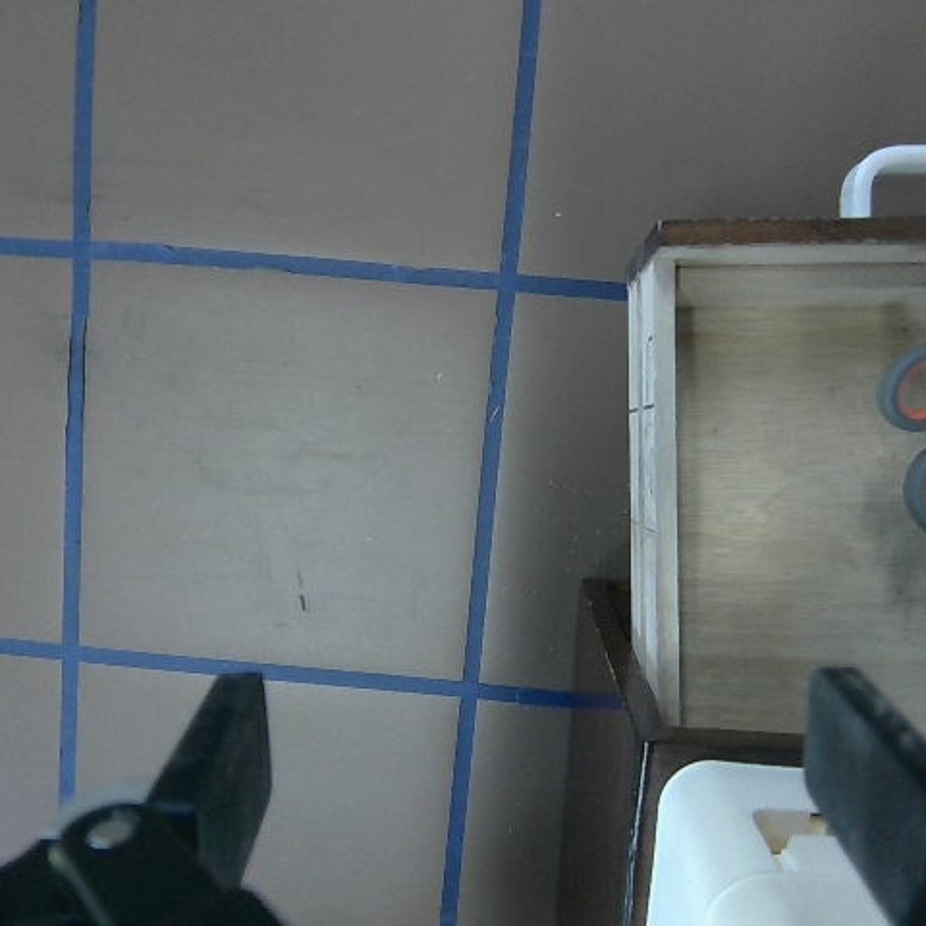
Query: Which vertical adjustment, up or down in the camera picture, aims the jaws straight at the white bar handle @ x=901, y=159? Answer in JSON.
Result: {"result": "up"}
Query: What lateral offset separates the white bar handle @ x=901, y=159 from the gripper's fingertips? I need it in cm. Answer in JSON. Use signs: + is right.
Result: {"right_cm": 15.0}
Query: Along the approach direction, how far is the white bar handle @ x=901, y=159 past the fingertips? I need it in cm. Answer in JSON.
Result: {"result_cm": 22.2}
